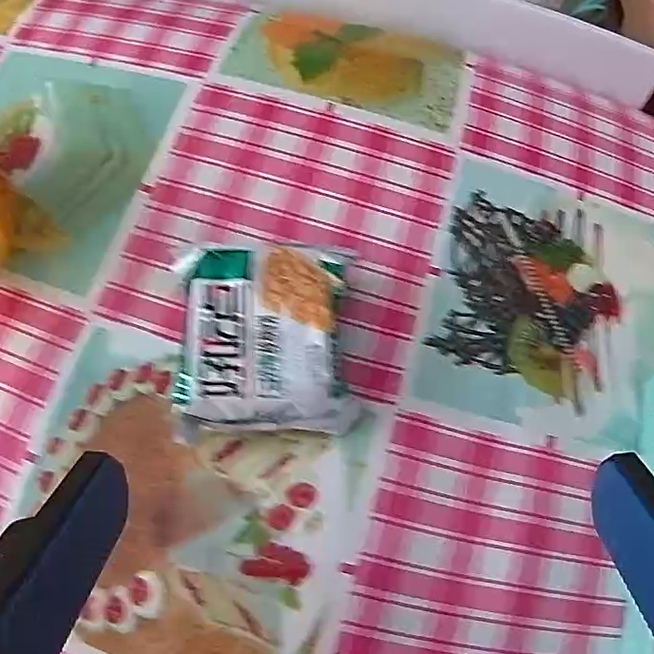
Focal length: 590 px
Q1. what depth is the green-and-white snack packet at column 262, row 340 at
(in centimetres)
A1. Estimated at 19.2 cm.

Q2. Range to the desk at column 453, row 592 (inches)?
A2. Estimated at 7.2 in.

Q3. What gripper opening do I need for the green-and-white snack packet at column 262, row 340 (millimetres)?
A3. Close to 52 mm.

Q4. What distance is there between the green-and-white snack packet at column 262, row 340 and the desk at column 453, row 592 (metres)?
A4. ~0.110 m

